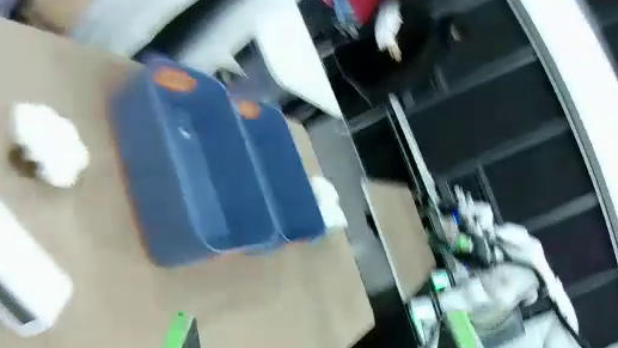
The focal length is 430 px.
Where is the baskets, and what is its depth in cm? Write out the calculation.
Position in the image: (201, 178)
Endpoints: (192, 68), (238, 251)
Size in the image = √((238 − 192)² + (251 − 68)²) = 189 px
True size ≈ 29.5 cm
Distance from the camera = focal length × true size ÷ size in the image = 430 × 29.5 ÷ 189 = 67.1 cm
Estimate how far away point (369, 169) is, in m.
5.307
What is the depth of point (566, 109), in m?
4.165
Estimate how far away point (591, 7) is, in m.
3.743
